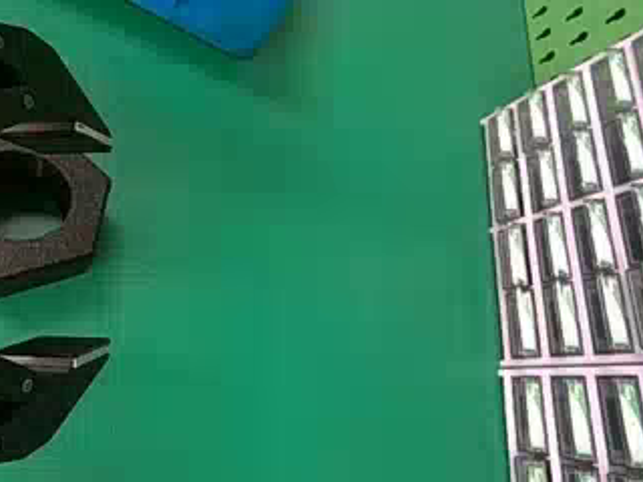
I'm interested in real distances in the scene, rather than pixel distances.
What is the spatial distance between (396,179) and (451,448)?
27.6 centimetres

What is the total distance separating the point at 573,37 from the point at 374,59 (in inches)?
15.47

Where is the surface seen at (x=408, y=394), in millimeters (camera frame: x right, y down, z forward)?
(81, 144, 409)

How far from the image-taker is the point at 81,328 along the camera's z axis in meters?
0.27

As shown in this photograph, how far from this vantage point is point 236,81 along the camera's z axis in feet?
1.28

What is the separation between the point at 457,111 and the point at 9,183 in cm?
51.1

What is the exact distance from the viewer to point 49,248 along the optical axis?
0.730 ft

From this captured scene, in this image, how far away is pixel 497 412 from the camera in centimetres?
46.9

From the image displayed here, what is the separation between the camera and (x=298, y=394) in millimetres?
344

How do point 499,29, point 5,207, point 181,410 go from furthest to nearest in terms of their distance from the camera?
point 499,29
point 181,410
point 5,207

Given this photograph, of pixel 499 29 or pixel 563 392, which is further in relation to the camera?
pixel 499 29

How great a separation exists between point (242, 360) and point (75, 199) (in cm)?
16.4

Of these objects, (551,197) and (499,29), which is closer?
(551,197)

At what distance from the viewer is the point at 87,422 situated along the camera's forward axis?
25.5cm

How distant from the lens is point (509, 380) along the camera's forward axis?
1.559 ft

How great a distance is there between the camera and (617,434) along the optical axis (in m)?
0.39

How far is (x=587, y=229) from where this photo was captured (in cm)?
45.0

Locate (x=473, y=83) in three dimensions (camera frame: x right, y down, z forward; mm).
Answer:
(212, -221, 622)

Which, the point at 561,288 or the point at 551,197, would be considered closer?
the point at 561,288

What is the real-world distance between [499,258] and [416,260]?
0.417 feet

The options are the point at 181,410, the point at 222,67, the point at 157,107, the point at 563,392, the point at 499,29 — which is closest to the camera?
the point at 181,410

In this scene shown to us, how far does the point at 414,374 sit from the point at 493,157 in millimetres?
309

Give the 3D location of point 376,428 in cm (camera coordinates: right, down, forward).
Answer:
(4.8, 16.4, 37.9)
